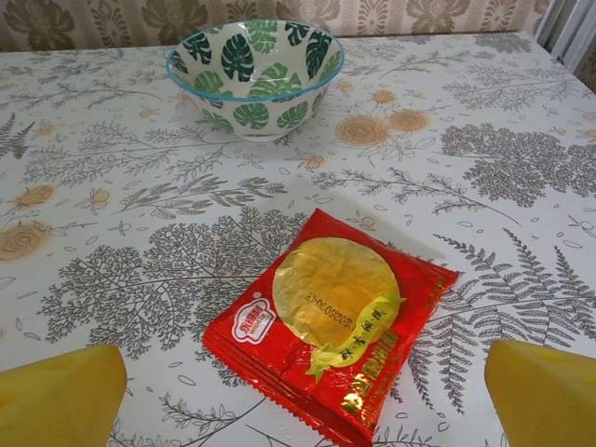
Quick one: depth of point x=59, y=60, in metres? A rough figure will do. 0.37m.
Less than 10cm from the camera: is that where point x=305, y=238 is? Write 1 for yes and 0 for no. 0
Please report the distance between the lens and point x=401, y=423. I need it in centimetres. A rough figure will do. 15cm.
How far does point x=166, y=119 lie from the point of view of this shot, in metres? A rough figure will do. 0.30m.
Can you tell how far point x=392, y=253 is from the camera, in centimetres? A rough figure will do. 19cm.
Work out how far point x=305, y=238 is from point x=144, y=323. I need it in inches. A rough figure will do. 4in.
